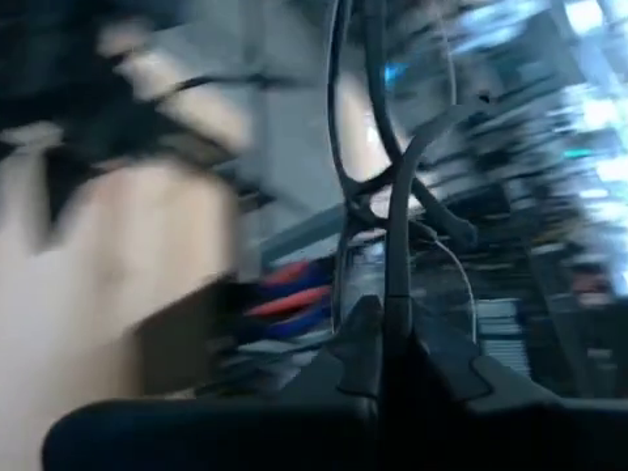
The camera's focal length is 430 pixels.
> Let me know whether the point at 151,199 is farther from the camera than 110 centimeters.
No
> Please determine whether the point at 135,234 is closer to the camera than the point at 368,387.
No
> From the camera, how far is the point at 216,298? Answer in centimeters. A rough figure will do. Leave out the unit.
38
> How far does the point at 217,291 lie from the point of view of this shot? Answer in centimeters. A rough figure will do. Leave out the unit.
38
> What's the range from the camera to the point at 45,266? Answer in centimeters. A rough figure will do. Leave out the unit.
43
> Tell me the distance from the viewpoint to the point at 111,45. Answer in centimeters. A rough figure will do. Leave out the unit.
29
